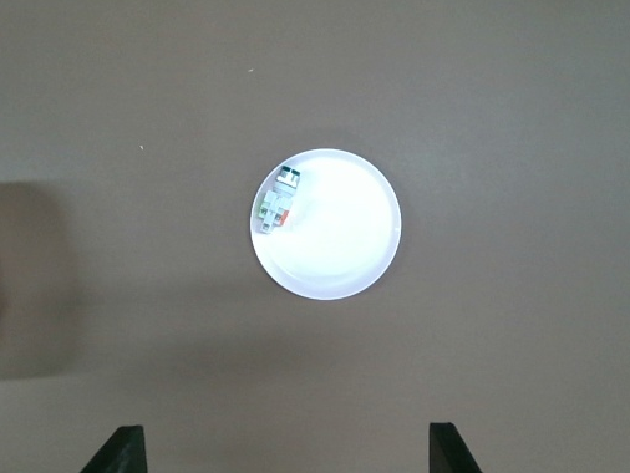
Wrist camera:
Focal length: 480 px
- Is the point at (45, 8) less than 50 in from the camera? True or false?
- True.
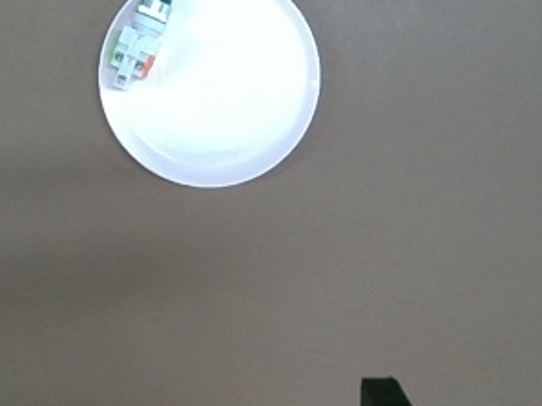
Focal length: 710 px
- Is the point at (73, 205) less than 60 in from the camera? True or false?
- True.
